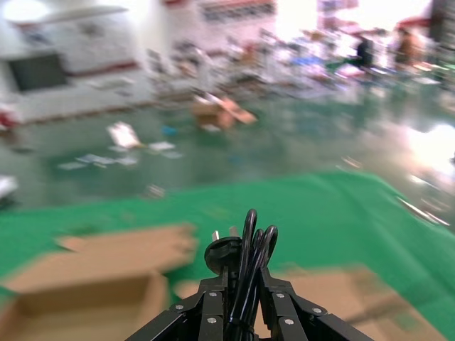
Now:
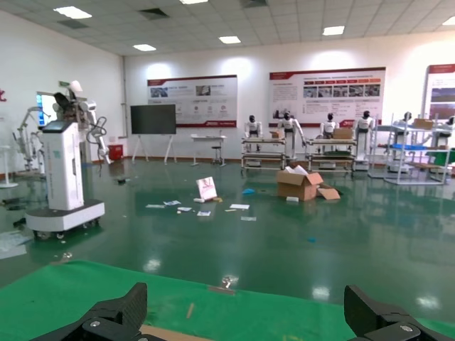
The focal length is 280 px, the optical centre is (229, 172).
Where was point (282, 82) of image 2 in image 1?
[180, 10]
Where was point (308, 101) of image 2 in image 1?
[210, 29]
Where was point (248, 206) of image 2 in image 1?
[172, 145]
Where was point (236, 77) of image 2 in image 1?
[127, 10]
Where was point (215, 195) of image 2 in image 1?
[136, 142]
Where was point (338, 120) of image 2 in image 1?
[243, 45]
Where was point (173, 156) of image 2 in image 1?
[78, 113]
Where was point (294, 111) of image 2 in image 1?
[198, 41]
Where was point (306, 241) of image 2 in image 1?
[232, 163]
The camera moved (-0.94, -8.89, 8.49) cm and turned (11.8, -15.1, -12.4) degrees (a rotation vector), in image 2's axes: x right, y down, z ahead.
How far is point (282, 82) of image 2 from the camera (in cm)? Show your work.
Match in image 1: (180, 10)
Lens distortion: small
Corrected for the turn = (180, 10) rotated by (-11.8, 15.1, 12.4) degrees = (282, 81)
Shift in y = 81 - 82 = -1 px, too small to triangulate
Estimated depth ~ 701.5 cm
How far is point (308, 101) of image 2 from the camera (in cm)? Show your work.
Match in image 1: (210, 29)
Lens distortion: small
Corrected for the turn = (210, 29) rotated by (-11.8, 15.1, 12.4) degrees = (307, 100)
Shift in x = 307 - 308 = -1 px, too small to triangulate
Estimated depth ~ 693.5 cm
